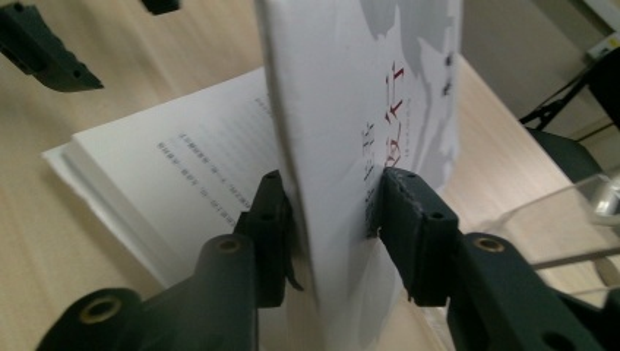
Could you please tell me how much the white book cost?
I can't tell from the photo.
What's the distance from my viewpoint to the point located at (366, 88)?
9.0 centimeters
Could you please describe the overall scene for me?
A black gripper is over a light wood-coloured surface, with a white book between its jaws. Behind it lie white pages with printed text. A clear plastic object is at the right, and something dark is in the background.
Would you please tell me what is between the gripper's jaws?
The gripper is holding a white book with red and dark lettering.
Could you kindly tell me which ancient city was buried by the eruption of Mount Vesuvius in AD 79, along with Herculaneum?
Pompeii was buried by that eruption.
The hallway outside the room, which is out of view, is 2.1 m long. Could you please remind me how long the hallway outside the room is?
2.1 m
